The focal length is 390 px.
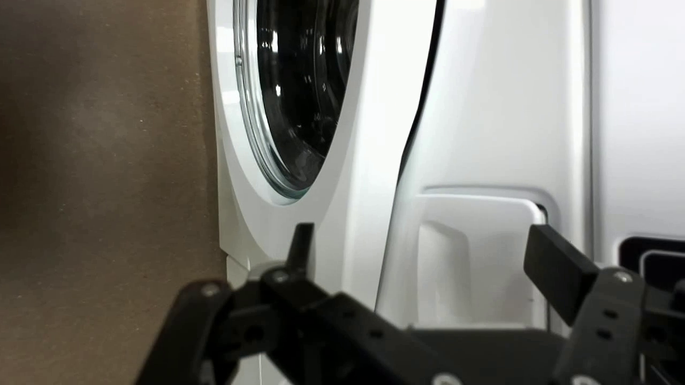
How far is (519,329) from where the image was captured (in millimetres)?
96

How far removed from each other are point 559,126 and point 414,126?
0.087 metres

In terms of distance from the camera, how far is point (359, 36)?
0.218 m

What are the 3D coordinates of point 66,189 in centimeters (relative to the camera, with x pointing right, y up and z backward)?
(-53.0, 0.9, -74.5)

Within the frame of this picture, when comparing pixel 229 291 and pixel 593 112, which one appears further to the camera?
pixel 593 112

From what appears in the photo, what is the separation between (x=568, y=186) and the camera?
17.1 cm

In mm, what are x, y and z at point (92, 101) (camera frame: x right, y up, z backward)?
(-491, 178, -762)

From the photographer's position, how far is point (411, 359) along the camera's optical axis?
7.5cm

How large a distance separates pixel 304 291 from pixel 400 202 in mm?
159

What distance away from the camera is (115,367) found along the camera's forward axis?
2.579ft

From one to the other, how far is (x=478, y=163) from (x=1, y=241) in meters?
0.853

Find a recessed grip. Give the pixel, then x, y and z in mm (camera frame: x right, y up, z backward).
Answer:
[447, 268], at (59, -44, -231)

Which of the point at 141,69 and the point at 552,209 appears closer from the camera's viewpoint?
the point at 552,209

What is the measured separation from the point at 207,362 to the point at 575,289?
4.42 inches

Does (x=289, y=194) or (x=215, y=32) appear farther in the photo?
(x=215, y=32)

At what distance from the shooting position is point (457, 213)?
0.214 meters

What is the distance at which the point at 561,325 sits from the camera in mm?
177

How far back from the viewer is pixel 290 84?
538 mm
